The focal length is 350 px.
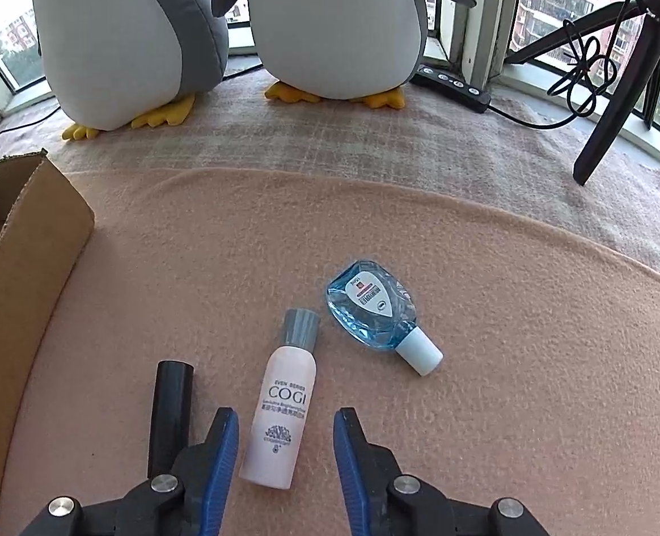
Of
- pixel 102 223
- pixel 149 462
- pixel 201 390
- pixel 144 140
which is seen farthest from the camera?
pixel 144 140

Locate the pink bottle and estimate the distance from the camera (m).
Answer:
[279, 421], 0.116 m

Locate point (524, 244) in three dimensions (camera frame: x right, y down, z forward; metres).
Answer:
(0.109, -0.017, 0.176)

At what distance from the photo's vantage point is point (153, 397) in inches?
4.95

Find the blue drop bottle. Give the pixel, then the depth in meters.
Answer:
[366,307], 0.140 meters

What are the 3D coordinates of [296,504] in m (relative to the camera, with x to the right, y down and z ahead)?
(-0.011, 0.092, 0.114)

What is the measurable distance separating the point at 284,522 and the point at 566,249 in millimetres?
205

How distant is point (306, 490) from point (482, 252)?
0.467ft

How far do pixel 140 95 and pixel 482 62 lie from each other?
277mm

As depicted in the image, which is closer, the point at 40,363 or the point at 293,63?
the point at 40,363

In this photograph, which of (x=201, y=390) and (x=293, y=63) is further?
(x=293, y=63)

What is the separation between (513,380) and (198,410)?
0.142 meters

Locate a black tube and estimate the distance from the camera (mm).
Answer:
(169, 416), 121 mm

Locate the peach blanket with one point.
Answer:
(537, 387)

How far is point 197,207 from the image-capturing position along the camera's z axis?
194 mm

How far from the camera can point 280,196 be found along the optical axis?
194 millimetres

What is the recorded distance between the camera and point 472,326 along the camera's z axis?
0.152 m

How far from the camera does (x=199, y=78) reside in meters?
0.236

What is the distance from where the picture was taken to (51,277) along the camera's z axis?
0.510ft

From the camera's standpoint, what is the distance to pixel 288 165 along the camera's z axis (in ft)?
0.693

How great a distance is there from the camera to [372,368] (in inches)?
5.64
